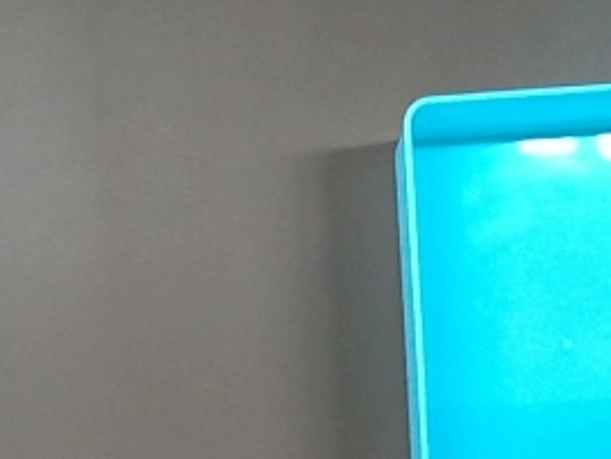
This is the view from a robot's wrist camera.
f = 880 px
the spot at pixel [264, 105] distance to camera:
609 millimeters
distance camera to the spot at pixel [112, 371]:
595 millimeters
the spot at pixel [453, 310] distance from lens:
611 millimeters
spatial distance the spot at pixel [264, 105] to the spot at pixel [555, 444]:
307 millimeters
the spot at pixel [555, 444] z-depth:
609 millimeters
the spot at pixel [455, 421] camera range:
607 millimeters
